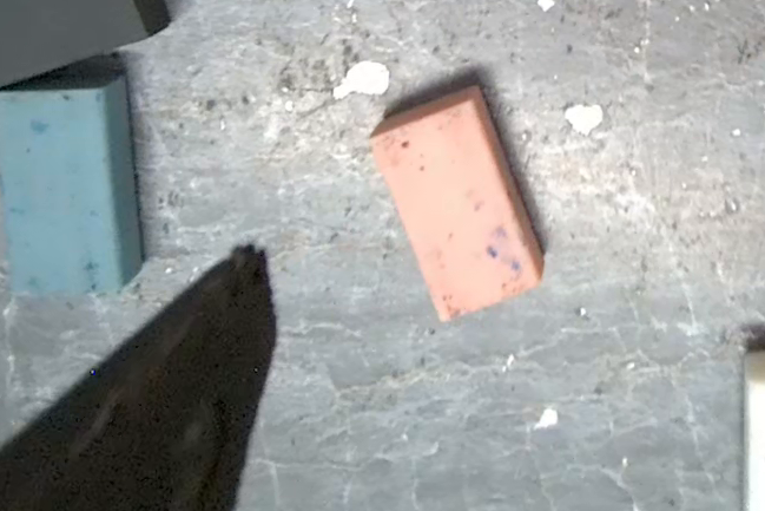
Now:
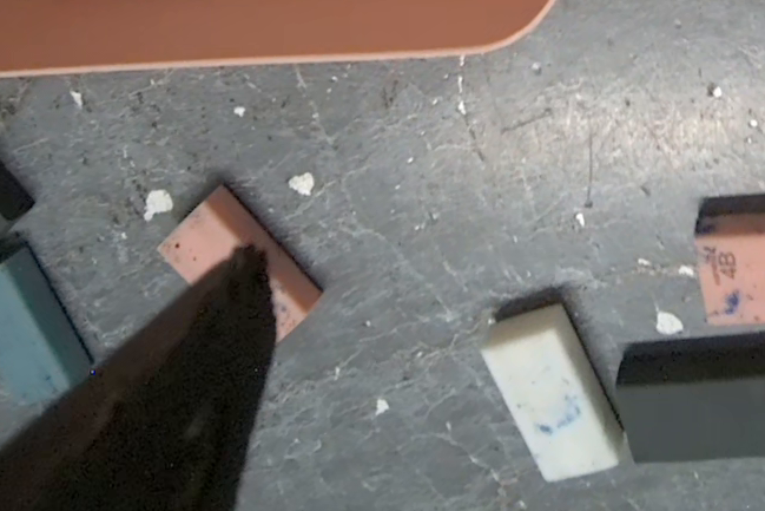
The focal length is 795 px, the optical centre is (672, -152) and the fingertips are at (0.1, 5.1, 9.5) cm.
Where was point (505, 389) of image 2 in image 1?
[757, 435]
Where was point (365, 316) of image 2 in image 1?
[584, 302]
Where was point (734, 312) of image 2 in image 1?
out of view
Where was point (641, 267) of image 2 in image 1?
out of view
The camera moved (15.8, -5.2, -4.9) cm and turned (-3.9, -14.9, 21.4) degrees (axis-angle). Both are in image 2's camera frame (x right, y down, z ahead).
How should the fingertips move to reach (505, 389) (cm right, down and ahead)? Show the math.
In image 1: (757, 435)
Lens distortion: small
Corrected for the turn = (757, 435) rotated by (3.9, 14.9, -21.4) degrees = (1180, 296)
Disparity in x = 1180 - 505 = 675 px
Pixels from centre = 1180 - 672 = 508 px
Depth = (focal length × move right - pixels from centre × move ahead) / disparity = (795 × 15.8 - 508 × (-4.9)) / 675 = (12561 - (-2489.2)) / 675 = 15050.2 / 675 = 22.3 cm
Right of the camera ≈ -4.7 cm
Down from the camera ≈ 14.1 cm
Offset = (right, down, depth) - fingertips = (-4.7, 14.1, 22.3) - (0.1, 5.1, 9.5) = (-4.8, 9.0, 12.8) cm
Between the fingers? no
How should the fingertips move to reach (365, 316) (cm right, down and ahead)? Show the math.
In image 1: (584, 302)
Lens distortion: small
Corrected for the turn = (584, 302) rotated by (3.9, 14.9, -21.4) degrees = (949, 209)
Disparity in x = 949 - 365 = 584 px
Pixels from centre = 949 - 672 = 277 px
Depth = (focal length × move right - pixels from centre × move ahead) / disparity = (795 × 15.8 - 277 × (-4.9)) / 584 = (12561 - (-1357.3)) / 584 = 13918.3 / 584 = 23.8 cm
Right of the camera ≈ -9.1 cm
Down from the camera ≈ 13.1 cm
Offset = (right, down, depth) - fingertips = (-9.1, 13.1, 23.8) - (0.1, 5.1, 9.5) = (-9.2, 8.0, 14.3) cm
Between the fingers? no
